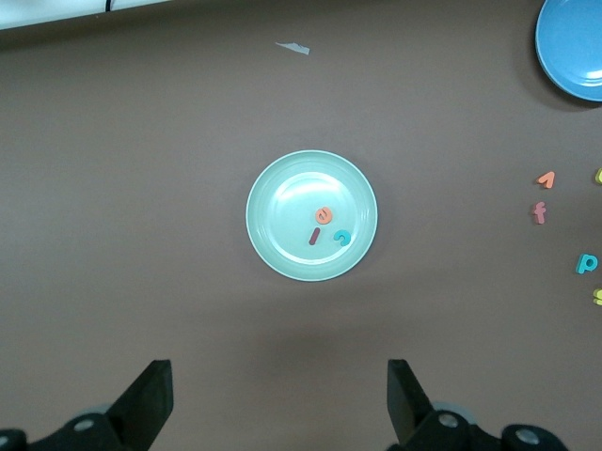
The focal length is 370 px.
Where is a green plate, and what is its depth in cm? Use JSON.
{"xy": [304, 182], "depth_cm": 56.3}
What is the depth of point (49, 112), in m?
0.579
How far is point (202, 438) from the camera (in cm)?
59.1
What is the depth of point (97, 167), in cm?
58.0
